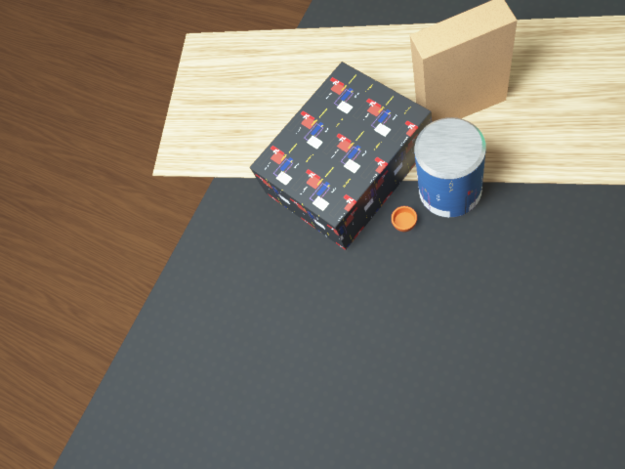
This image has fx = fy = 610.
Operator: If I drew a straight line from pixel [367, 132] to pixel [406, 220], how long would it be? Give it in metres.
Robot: 0.117
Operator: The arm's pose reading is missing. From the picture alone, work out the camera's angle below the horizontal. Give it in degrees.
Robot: 65
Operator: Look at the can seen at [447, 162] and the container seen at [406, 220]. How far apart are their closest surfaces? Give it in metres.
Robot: 0.015
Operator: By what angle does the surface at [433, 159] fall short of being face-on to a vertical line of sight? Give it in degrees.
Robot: 0
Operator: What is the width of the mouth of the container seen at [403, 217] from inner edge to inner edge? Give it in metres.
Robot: 0.026
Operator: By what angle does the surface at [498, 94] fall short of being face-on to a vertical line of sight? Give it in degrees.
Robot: 90
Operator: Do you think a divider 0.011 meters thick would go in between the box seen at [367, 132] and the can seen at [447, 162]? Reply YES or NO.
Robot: YES
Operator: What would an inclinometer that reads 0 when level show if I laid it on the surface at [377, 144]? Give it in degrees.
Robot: 0
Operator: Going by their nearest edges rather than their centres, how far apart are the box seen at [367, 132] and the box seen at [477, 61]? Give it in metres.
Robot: 0.009
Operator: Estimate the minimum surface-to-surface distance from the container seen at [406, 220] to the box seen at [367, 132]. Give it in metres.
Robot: 0.020
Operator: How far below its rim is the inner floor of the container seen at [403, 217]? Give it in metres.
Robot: 0.011
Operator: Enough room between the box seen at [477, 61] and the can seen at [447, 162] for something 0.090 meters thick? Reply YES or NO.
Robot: NO
